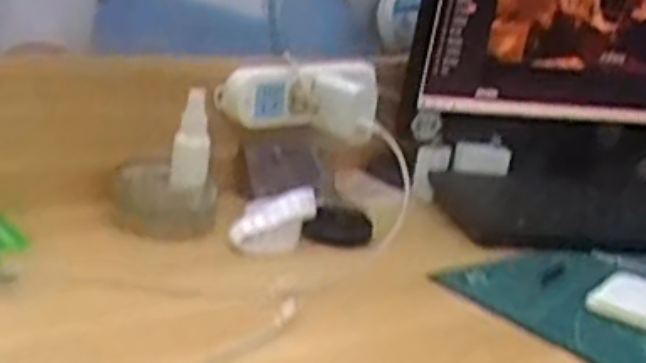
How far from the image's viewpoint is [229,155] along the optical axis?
89.4cm

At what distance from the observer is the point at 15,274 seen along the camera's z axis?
66.4 cm

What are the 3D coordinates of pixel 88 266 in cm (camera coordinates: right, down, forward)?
(-17.5, 6.3, 68.5)

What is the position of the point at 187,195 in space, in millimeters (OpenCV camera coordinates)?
(-117, 12, 804)

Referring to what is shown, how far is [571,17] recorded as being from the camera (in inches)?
41.01

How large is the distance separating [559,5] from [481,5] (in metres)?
0.098

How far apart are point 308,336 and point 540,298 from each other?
0.781 feet

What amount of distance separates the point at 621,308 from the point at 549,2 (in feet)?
1.331

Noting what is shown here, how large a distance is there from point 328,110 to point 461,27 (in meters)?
0.182

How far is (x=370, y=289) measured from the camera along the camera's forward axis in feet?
2.296

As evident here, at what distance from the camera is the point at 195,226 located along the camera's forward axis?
0.805 m

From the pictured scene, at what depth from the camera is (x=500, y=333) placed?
698 mm

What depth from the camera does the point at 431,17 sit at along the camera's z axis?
0.997 m

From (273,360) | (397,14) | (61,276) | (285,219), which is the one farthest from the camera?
(397,14)

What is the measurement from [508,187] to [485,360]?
1.334 feet

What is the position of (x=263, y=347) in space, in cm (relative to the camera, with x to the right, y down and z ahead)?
(-4.0, 11.0, 61.7)

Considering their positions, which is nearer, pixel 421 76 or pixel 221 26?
pixel 421 76

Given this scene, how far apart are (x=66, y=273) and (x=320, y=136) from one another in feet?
1.144

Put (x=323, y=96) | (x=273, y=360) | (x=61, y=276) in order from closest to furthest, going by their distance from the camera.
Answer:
(x=273, y=360) → (x=61, y=276) → (x=323, y=96)

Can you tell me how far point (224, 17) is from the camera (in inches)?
54.91

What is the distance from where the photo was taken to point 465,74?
100.8cm

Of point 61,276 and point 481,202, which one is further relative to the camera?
point 481,202

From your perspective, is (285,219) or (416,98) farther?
(416,98)
